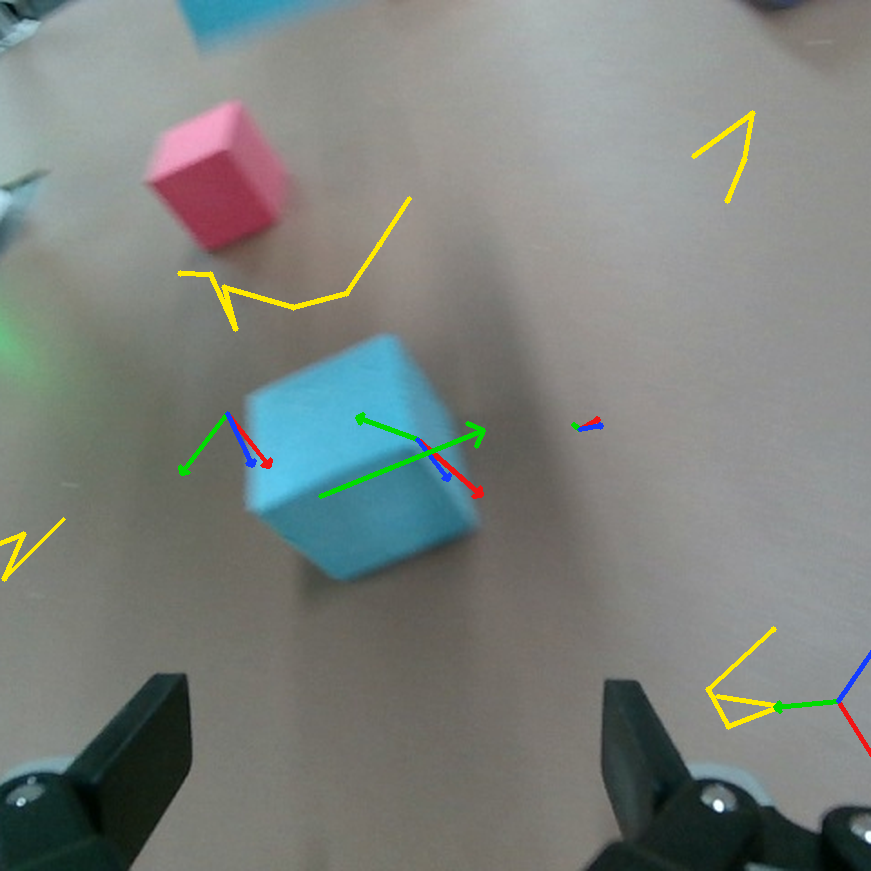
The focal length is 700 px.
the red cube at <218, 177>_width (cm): 8.0
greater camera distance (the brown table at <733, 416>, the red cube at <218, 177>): red cube
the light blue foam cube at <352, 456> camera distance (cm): 24.0
